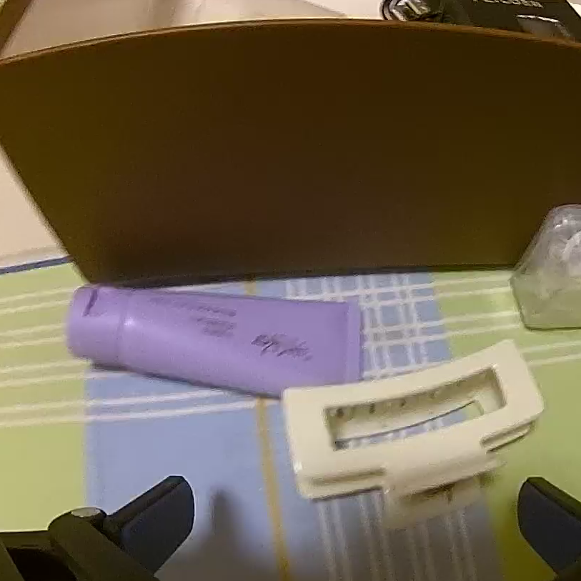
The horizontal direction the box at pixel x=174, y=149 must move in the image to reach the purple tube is right.
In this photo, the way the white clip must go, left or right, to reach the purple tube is left.
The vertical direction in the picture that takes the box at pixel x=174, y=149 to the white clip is down.
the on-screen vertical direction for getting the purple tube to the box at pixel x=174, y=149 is up
